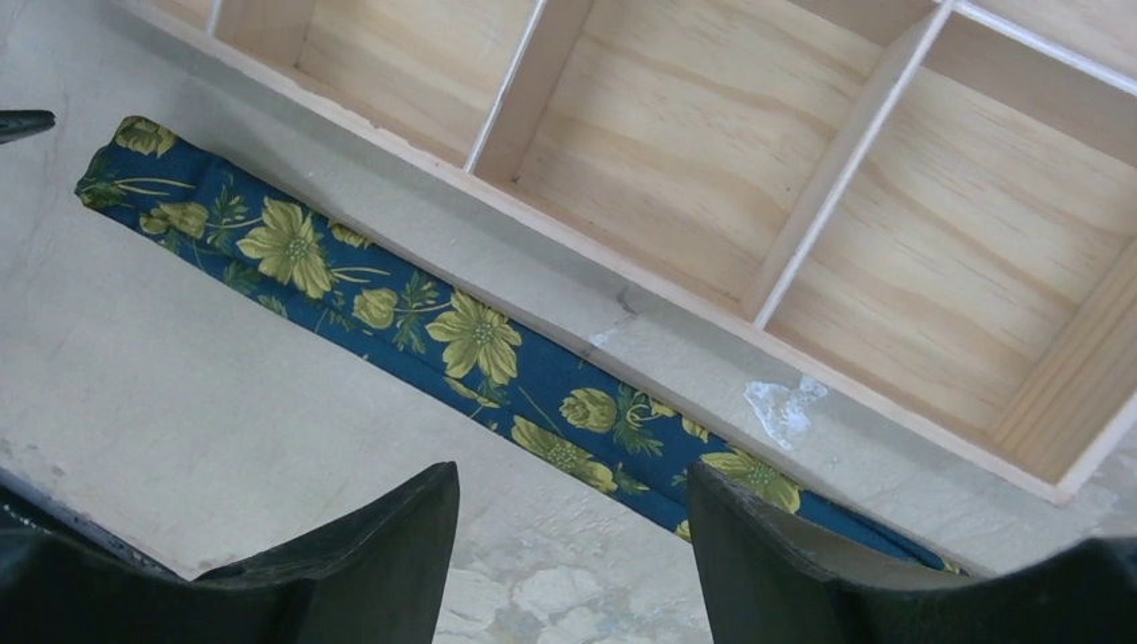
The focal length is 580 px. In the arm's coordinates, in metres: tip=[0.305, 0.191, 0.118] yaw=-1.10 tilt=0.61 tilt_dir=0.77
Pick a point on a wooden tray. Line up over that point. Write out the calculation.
Wooden tray: pixel (842, 168)
Where the gripper would land: (618, 379)
Offset right in the picture: about 0.074 m
Offset up in the picture: about 0.080 m
Picture right, in the arm's axes = (cos(yaw), sin(yaw)) = (cos(-1.10), sin(-1.10)) = (0.454, -0.891)
Picture up, in the arm's axes = (-sin(yaw), cos(yaw)) = (0.891, 0.454)
Move = offset right * picture right + offset up * picture up = 0.074 * (0.454, -0.891) + 0.080 * (0.891, 0.454) = (0.105, -0.030) m
Goal = tip + move = (0.305, 0.191) + (0.105, -0.030) = (0.410, 0.161) m
Length of the move = sqrt(0.105^2 + (-0.030)^2) = 0.109 m
Already lined up (within 0.02 m)? 0.109 >= 0.02, so no
